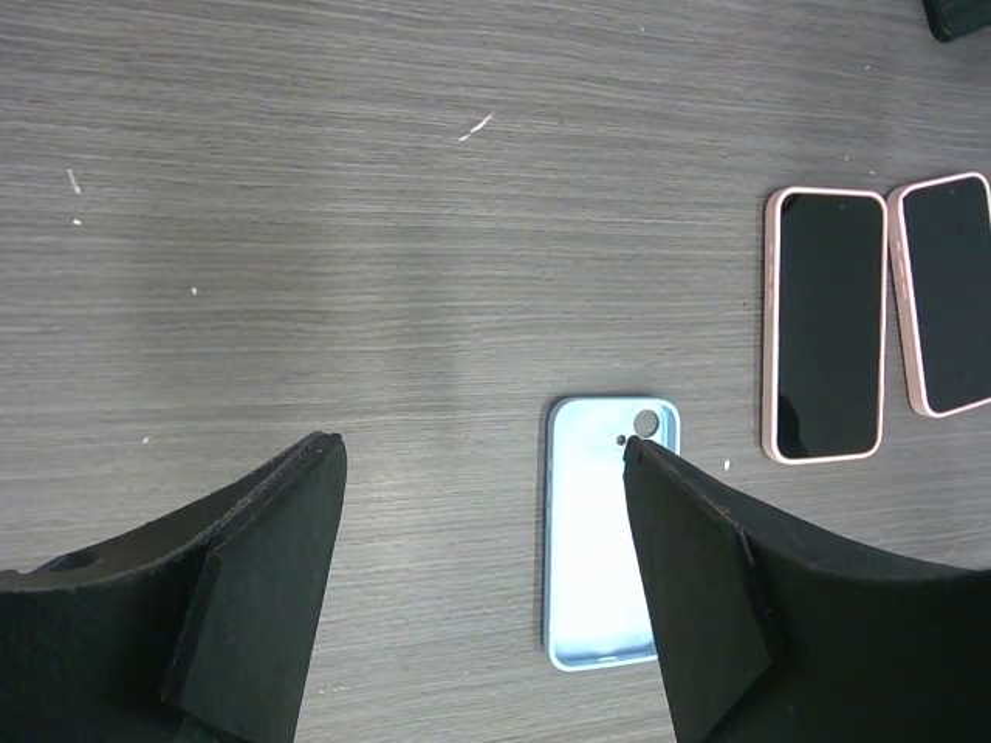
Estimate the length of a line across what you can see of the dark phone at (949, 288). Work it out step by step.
Physical size: about 14.7 cm
Edges: (943, 181), (957, 410)
Size in pixels = sqrt((957 - 943)^2 + (410 - 181)^2) = 229 px
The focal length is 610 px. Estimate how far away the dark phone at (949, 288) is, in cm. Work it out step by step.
Distance from the camera = focal length * physical size / size in pixels = 610 * 14.7 / 229 = 39.2 cm
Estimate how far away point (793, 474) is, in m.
0.377
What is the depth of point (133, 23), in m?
0.268
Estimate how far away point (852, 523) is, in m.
0.392
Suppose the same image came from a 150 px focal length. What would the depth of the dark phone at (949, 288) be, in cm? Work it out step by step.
Distance from the camera = focal length * physical size / size in pixels = 150 * 14.7 / 229 = 9.6 cm
